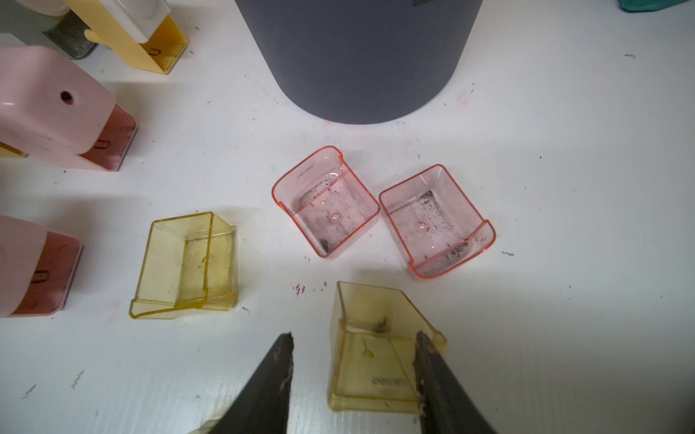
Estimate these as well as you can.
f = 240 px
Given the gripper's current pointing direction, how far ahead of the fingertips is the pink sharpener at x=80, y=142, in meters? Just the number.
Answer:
0.121
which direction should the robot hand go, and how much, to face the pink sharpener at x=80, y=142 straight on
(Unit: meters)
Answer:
0.207 left, 0.050 up
